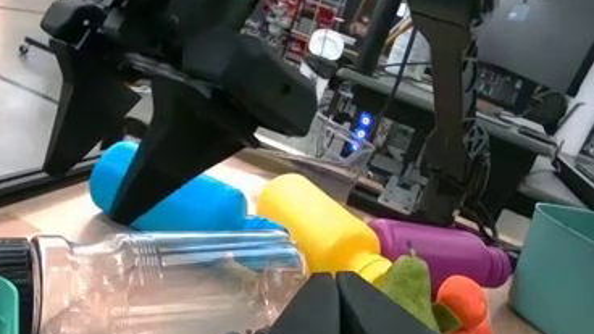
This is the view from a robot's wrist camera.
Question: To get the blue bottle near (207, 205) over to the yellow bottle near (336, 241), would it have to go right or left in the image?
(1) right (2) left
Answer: (1)

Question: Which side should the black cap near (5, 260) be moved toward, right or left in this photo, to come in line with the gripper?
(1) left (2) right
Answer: (2)

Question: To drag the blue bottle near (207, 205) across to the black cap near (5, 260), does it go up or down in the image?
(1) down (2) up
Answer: (1)

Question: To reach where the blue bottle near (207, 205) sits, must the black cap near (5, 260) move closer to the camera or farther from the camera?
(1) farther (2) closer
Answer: (1)

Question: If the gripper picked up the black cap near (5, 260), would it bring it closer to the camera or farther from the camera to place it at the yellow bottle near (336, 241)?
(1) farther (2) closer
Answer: (1)

